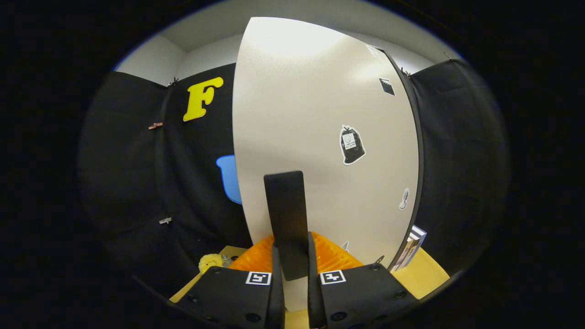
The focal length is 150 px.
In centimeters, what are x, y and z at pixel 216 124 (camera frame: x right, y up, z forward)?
(-41.4, 27.6, 67.1)

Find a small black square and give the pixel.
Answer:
(387, 87)

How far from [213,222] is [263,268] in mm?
838

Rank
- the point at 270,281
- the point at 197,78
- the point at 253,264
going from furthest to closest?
the point at 197,78 > the point at 253,264 > the point at 270,281

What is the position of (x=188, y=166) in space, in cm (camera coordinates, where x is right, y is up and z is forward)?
(-61.1, 2.9, 68.9)

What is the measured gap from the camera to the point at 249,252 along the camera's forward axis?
0.10m

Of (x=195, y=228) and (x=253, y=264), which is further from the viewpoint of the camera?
(x=195, y=228)

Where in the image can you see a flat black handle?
[285,219]

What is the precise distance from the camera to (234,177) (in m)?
0.70

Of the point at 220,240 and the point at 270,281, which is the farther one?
the point at 220,240

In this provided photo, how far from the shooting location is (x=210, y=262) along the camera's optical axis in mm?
423

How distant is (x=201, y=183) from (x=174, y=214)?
13.96 inches

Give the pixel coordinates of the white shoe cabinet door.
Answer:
(320,137)

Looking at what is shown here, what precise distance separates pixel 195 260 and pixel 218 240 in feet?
1.12

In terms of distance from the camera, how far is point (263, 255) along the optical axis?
3.77 inches

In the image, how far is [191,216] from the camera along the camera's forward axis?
27.72 inches

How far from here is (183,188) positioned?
2.268ft

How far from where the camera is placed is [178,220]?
26.85 inches

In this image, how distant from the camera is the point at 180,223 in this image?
68.3 cm

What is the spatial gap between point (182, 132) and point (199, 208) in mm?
521
